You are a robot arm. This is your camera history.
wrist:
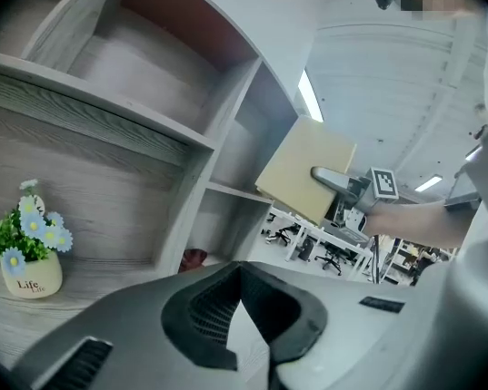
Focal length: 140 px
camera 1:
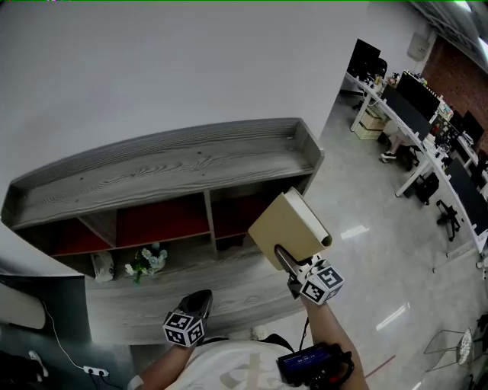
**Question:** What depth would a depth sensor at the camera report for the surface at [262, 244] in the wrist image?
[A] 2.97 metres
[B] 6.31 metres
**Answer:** A

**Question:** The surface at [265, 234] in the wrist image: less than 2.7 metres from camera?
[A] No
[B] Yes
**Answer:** A

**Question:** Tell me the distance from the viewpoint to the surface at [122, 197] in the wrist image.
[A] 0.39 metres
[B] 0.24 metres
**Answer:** B

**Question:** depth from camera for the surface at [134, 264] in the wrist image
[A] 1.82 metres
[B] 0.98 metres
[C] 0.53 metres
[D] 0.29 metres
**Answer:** D

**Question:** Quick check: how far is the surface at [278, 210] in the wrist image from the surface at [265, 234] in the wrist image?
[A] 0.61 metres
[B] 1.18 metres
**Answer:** B

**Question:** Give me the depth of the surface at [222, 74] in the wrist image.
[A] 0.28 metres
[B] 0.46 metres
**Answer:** A

